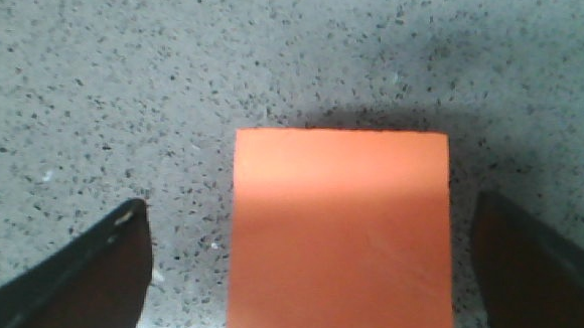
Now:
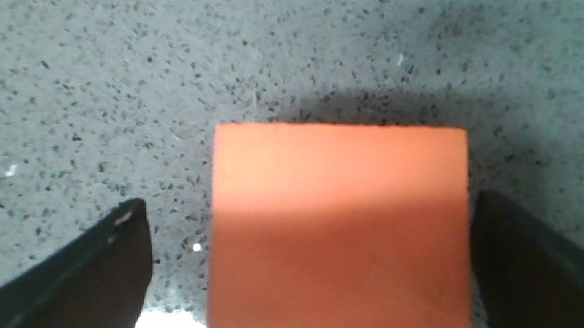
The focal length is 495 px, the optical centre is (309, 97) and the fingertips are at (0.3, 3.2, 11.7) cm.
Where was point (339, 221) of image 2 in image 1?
[340, 209]
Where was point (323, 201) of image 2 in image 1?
[327, 193]
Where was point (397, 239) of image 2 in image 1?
[389, 225]
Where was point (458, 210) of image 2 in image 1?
[441, 200]
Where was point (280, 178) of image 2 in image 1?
[290, 174]
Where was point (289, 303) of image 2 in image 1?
[297, 279]
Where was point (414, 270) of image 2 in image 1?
[403, 251]
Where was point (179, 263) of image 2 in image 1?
[197, 259]
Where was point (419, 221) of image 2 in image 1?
[408, 210]
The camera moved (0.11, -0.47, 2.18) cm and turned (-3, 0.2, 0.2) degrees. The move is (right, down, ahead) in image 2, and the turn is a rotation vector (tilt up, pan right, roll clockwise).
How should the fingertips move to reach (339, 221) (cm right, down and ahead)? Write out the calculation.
In image 1: (340, 209)
Lens distortion: small
With the camera's turn undone = (340, 209) rotated by (3, -0.2, -0.2) degrees = (338, 182)
Parallax in y = 182 − 221 = -39 px
Pixels from centre = 182 − 97 = 85 px
Depth = (focal length × move down − pixels from centre × move ahead) ÷ parallax = (495 × (-0.47) − 85 × 2.18) ÷ (-39) = (-232.65 − 185.3) ÷ (-39) = -417.95 ÷ (-39) = 10.7 cm
Right of the camera = (x − centre x) × depth ÷ focal length = (339 − 309) × 10.7 ÷ 495 = 0.6 cm
Down from the camera = (y − centre y) × depth ÷ focal length = (221 − 97) × 10.7 ÷ 495 = 2.7 cm
From the fingertips = (right, down, depth) − fingertips = (0.6, 2.7, 10.7) − (0.3, 3.2, 11.7) = (0.3, -0.5, -1.0) cm
Between the fingers? yes
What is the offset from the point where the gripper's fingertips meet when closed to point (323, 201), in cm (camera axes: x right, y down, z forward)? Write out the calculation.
In image 1: (327, 193)
Lens distortion: small
With the camera's turn undone = (327, 193) rotated by (3, -0.2, -0.2) degrees = (325, 166)
Parallax in y = 166 − 201 = -35 px
Pixels from centre = 166 − 97 = 69 px
Depth = (focal length × move down − pixels from centre × move ahead) ÷ parallax = (495 × (-0.47) − 69 × 2.18) ÷ (-35) = (-232.65 − 150.42) ÷ (-35) = -383.07 ÷ (-35) = 10.9 cm
Right of the camera = (x − centre x) × depth ÷ focal length = (323 − 309) × 10.9 ÷ 495 = 0.3 cm
Down from the camera = (y − centre y) × depth ÷ focal length = (201 − 97) × 10.9 ÷ 495 = 2.3 cm
From the fingertips = (right, down, depth) − fingertips = (0.3, 2.3, 10.9) − (0.3, 3.2, 11.7) = (0.0, -0.9, -0.8) cm
Between the fingers? maybe
